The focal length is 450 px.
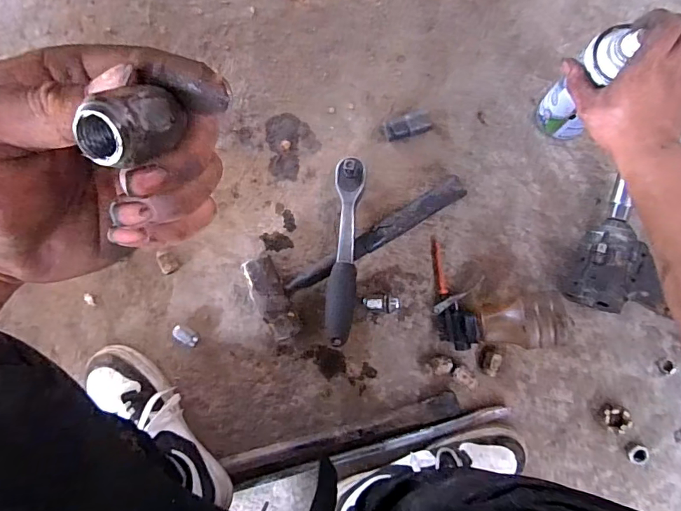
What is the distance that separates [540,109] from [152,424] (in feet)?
2.069

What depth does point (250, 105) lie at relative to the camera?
1.995 ft

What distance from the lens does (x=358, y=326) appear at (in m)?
0.616

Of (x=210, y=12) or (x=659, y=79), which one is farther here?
(x=210, y=12)

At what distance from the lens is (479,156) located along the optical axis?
1.970 ft

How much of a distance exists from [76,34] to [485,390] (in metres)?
0.743

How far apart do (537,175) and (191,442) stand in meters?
0.574

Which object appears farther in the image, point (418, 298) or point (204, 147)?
point (418, 298)

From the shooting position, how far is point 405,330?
2.011ft

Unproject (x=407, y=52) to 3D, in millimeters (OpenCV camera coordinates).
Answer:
(89, -271, 602)

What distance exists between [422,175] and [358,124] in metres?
0.110

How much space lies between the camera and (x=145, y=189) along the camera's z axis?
6.14 inches

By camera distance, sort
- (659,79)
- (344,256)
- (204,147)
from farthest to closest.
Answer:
(344,256)
(659,79)
(204,147)

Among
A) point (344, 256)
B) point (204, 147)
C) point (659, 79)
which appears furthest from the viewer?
point (344, 256)

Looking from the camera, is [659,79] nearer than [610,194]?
Yes

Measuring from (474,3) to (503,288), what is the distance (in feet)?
1.249

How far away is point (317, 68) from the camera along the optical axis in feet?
1.992

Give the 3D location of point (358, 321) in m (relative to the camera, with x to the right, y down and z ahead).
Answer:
(0.024, 0.090, 0.614)

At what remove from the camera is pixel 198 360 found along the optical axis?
631 mm

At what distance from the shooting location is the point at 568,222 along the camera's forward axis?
0.599 meters

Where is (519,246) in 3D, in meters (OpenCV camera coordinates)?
(0.240, -0.012, 0.602)

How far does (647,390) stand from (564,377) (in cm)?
11.0

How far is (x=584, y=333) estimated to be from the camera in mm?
604
